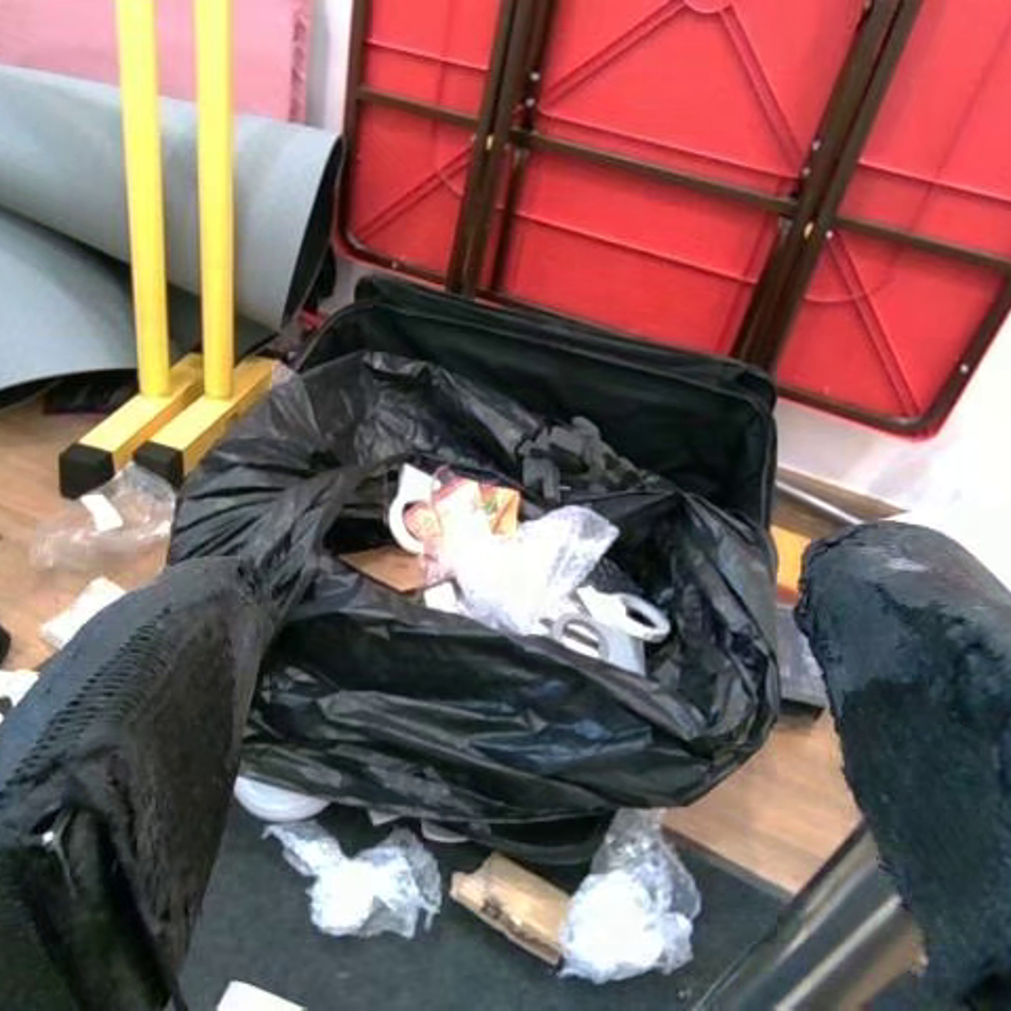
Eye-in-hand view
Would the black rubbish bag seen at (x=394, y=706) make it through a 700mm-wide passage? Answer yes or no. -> Yes
